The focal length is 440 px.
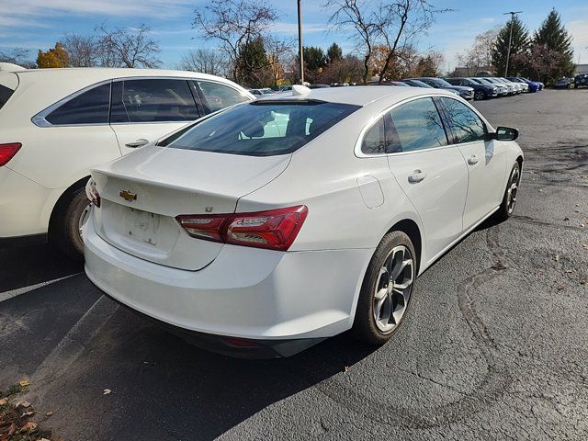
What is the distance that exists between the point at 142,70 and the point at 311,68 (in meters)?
68.1

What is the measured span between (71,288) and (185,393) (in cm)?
184

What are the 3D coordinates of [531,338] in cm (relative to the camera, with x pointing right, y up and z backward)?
(152, -76, -280)

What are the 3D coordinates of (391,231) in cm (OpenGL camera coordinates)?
(59, -6, -264)

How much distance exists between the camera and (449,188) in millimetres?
3295

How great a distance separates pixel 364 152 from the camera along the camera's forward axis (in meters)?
2.58

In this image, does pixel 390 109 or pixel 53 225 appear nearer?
pixel 390 109

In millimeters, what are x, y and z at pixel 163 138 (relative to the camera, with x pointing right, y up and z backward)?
(-949, 600, -3191)

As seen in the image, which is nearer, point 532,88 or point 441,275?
point 441,275

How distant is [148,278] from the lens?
2.20m

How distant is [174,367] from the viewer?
105 inches

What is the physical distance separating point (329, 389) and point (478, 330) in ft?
3.78

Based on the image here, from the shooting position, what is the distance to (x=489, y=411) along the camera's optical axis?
221 cm

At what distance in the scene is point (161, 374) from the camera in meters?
2.59

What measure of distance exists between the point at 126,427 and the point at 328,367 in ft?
3.75

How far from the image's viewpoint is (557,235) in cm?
458

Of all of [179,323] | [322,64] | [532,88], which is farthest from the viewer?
[322,64]

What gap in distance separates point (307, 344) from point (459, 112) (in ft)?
8.93

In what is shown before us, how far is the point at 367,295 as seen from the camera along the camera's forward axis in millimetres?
2430

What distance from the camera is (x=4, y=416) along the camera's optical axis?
226 centimetres

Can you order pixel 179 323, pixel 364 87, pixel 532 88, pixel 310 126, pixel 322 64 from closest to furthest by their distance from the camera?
pixel 179 323, pixel 310 126, pixel 364 87, pixel 532 88, pixel 322 64

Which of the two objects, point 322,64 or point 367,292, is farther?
point 322,64

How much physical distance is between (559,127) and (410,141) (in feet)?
47.6
